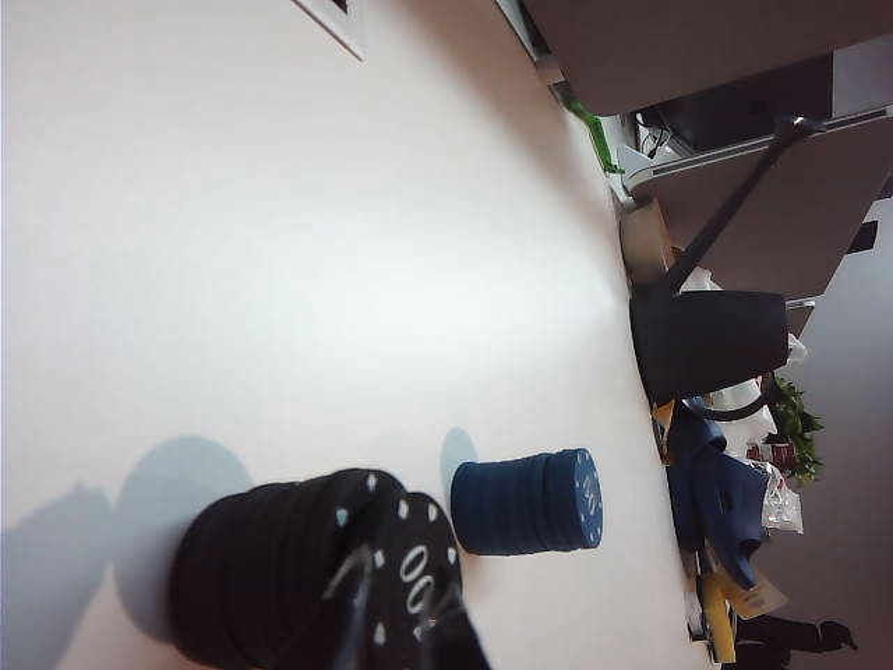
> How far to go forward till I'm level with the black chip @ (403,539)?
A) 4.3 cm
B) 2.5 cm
B
